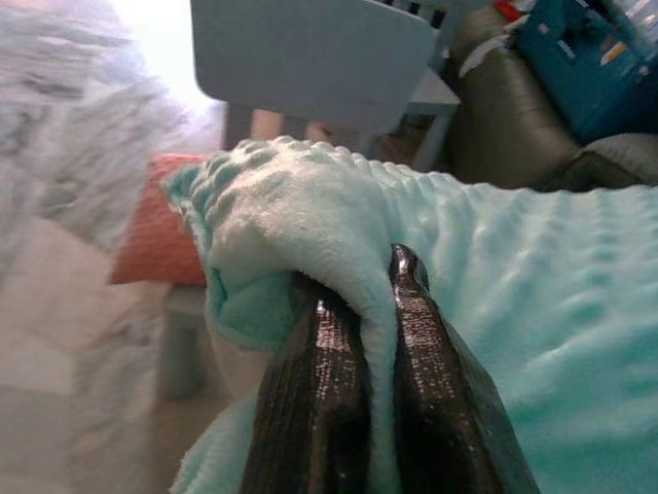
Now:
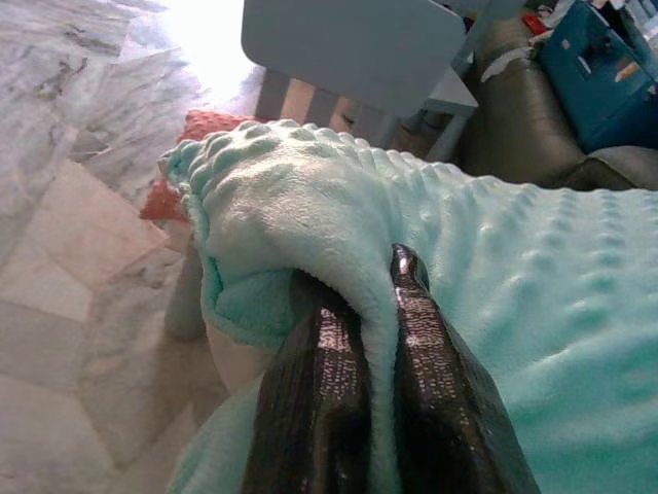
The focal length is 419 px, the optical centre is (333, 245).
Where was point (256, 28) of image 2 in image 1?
[208, 62]
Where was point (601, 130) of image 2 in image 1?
[594, 118]
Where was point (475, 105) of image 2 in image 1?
[457, 102]
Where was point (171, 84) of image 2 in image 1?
[139, 121]
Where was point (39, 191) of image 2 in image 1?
[8, 256]
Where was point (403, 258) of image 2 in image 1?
moved
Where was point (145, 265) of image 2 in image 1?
[130, 320]
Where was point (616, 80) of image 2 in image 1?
[602, 63]
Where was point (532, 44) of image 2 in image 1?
[507, 32]
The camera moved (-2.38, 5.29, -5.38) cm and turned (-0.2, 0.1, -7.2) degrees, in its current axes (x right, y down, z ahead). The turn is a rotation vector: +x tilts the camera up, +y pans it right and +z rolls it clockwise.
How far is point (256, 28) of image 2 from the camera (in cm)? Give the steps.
In image 1: (208, 62)
Lens distortion: small
With the camera's turn undone = (208, 62) rotated by (0.2, -0.1, 7.2) degrees = (231, 46)
Parallax in x = 231 - 256 = -25 px
Pixels from centre = 231 - 333 = -102 px
Depth = (focal length * move right - pixels from centre * move ahead) / parallax = (419 * (-2.38) - (-102) * (-5.38)) / (-25) = (-997.22 - 548.76) / (-25) = -1545.98 / (-25) = 61.8 cm
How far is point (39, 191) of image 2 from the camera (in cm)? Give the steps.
In image 1: (8, 256)
Lens distortion: small
With the camera's turn undone = (8, 256) rotated by (0.2, -0.1, 7.2) degrees = (8, 214)
Parallax in x = 8 - 39 = -31 px
Pixels from centre = 8 - 333 = -325 px
Depth = (focal length * move right - pixels from centre * move ahead) / parallax = (419 * (-2.38) - (-325) * (-5.38)) / (-31) = (-997.22 - 1748.5) / (-31) = -2745.72 / (-31) = 88.6 cm
